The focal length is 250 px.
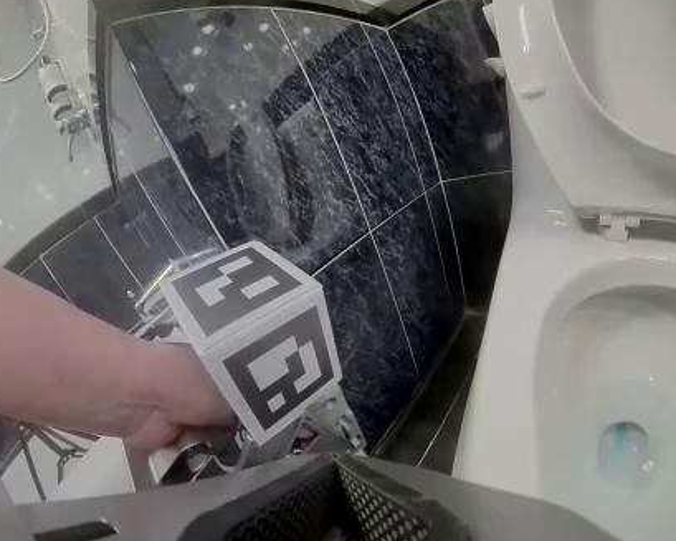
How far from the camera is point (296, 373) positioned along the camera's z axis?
11.8cm

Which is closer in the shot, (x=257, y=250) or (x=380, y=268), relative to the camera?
(x=257, y=250)

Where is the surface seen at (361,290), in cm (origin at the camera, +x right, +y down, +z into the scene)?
(3.9, 3.3, 42.1)

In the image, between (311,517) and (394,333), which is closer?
(311,517)

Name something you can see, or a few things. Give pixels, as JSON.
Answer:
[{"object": "bowl", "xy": [627, 449]}]

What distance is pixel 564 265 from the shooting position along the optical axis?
21.7 cm

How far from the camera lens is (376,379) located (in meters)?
0.452

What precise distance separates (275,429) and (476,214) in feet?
2.240

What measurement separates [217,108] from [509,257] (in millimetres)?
381

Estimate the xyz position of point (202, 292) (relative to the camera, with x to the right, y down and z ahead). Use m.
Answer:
(-0.067, 0.009, 0.115)

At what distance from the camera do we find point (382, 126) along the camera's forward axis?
1.532ft

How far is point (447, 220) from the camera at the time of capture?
657mm

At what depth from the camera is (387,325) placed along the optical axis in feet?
1.557

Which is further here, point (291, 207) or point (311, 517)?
point (291, 207)

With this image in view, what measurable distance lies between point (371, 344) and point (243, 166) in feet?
1.141

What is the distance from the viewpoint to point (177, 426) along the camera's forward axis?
11.9 centimetres

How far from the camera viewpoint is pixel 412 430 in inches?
18.95

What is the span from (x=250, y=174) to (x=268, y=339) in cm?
24.8
